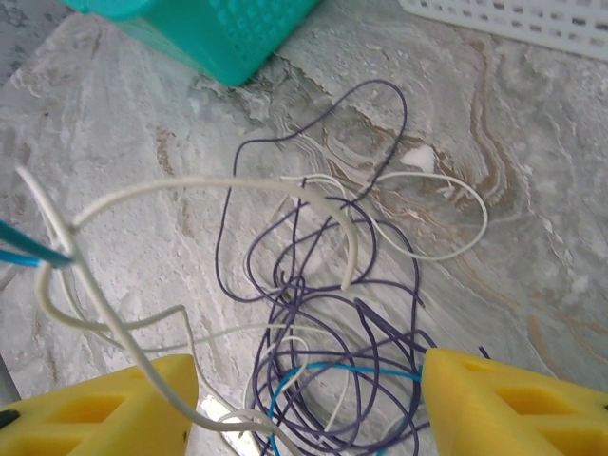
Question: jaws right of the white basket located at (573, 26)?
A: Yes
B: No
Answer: B

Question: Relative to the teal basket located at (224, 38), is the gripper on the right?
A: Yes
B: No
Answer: A

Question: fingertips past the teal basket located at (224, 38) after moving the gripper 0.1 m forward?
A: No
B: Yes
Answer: A

